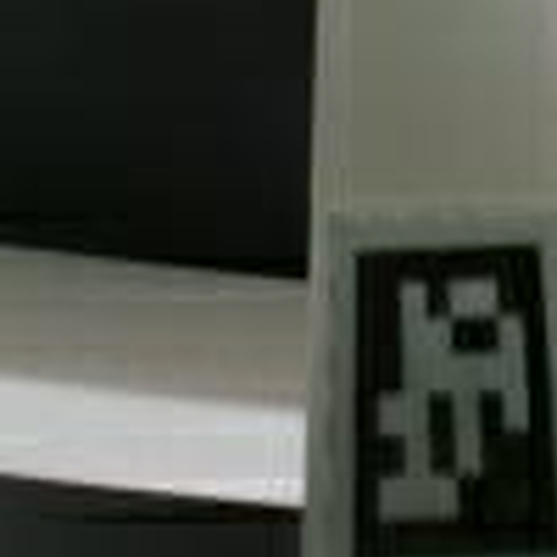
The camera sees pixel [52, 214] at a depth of 10.1in.
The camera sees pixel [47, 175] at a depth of 9.9in.
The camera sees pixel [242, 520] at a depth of 11.5in.
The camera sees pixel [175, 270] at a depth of 10.1in.
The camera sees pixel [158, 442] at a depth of 9.4in.
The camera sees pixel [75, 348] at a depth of 9.6in.
